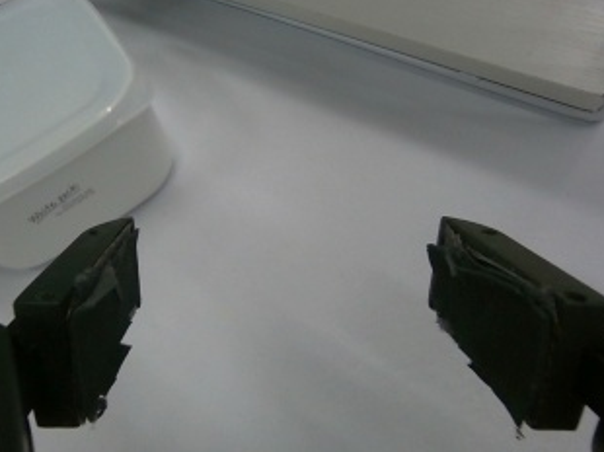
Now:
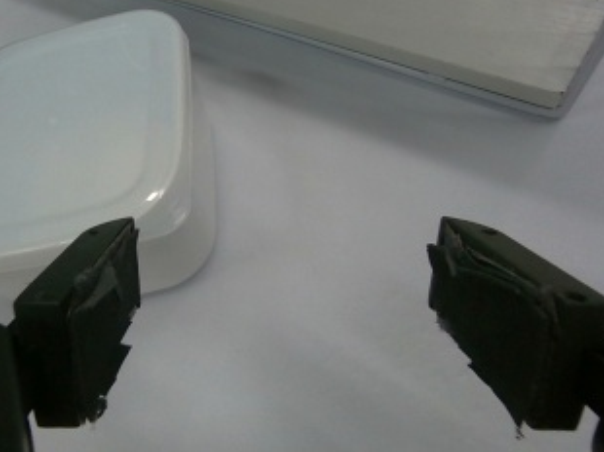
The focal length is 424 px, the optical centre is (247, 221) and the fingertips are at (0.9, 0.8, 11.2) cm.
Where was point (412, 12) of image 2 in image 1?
[444, 8]
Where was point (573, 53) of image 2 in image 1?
out of view
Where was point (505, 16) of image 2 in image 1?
[543, 14]
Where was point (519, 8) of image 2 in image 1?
[558, 6]
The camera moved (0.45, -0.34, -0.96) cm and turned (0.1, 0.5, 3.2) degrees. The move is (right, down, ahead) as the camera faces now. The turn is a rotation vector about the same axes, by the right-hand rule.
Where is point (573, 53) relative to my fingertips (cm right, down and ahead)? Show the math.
Same point in image 1: out of view, so can't triangulate
Depth ≈ 19.3 cm
Right of the camera ≈ 15.0 cm
Down from the camera ≈ -7.7 cm
From the fingertips = (right, down, depth) - fingertips = (15.0, -7.7, 19.3) - (0.9, 0.8, 11.2) = (14.1, -8.5, 8.1) cm
Between the fingers? no
